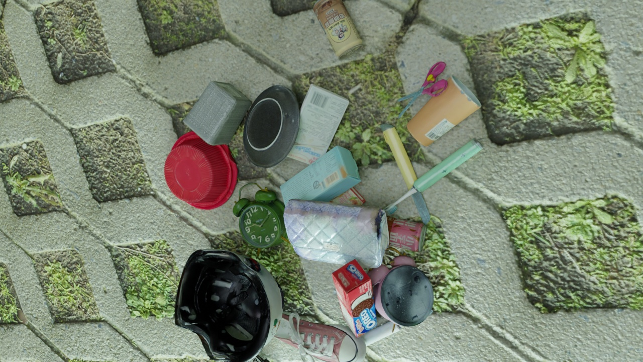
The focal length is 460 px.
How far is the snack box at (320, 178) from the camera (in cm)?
95.4
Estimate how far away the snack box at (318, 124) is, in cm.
95.1
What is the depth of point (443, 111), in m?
0.816
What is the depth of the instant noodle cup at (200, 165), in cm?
107.7
